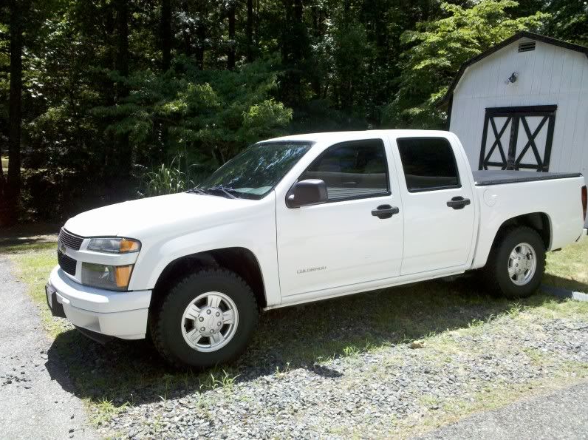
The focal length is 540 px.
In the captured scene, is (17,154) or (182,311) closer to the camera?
(182,311)

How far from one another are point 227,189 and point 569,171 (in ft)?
28.6

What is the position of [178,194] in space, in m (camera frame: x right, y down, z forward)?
(-1.14, -0.25, 5.29)

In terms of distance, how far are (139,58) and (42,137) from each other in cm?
493

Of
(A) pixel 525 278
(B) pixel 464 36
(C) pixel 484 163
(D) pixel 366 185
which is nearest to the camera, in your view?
(D) pixel 366 185

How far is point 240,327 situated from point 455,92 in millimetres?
10737

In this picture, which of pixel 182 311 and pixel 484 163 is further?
pixel 484 163

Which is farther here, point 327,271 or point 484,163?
point 484,163

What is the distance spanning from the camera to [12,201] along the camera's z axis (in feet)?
56.6

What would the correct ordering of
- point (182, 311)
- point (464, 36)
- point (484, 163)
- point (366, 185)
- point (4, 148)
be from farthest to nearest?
point (4, 148) > point (464, 36) > point (484, 163) > point (366, 185) > point (182, 311)

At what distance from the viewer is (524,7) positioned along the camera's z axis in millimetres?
23648

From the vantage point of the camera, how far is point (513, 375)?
420 centimetres

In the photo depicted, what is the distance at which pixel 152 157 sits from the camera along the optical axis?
1668 cm

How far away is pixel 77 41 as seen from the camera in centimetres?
1878

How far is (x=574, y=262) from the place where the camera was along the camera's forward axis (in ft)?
26.1

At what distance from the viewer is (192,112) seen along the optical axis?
15162 mm

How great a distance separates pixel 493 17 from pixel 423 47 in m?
2.23

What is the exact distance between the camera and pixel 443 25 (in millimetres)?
16847

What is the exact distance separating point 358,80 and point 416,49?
7.63 meters

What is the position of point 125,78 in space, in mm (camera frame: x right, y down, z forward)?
(-4738, -3960, 15114)

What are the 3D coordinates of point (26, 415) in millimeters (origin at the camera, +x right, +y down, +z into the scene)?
(-1825, 1334, 3669)

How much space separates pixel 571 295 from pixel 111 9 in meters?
18.4

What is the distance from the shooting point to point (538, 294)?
6334mm
